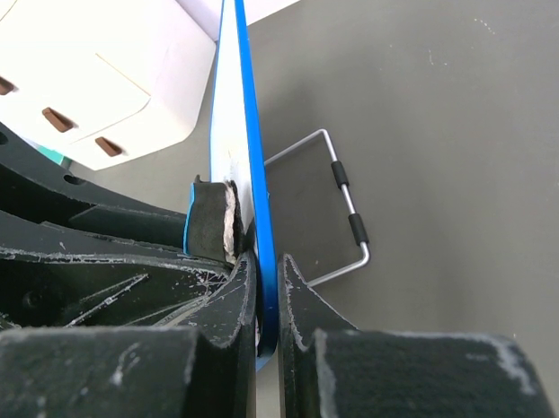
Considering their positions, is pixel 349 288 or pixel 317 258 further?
pixel 317 258

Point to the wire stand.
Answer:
(348,205)

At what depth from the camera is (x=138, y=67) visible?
0.430 metres

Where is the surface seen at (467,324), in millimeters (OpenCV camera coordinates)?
(122, 75, 224)

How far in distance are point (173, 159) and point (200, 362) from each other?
0.494m

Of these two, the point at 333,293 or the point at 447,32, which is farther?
the point at 447,32

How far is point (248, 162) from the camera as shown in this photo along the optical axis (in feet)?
0.509

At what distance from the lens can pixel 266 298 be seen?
9.6 centimetres

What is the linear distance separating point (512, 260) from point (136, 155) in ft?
1.700

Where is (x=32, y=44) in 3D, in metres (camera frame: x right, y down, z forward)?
(-0.264, -0.176, 0.375)

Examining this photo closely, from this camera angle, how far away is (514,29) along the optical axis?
0.294m

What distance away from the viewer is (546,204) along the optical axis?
227mm

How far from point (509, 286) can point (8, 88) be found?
56.2cm

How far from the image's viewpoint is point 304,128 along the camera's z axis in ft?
1.246

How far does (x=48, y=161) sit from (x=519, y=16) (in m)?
0.367

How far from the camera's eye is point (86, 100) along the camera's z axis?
446 millimetres

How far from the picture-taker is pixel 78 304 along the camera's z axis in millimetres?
139

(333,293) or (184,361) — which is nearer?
(184,361)
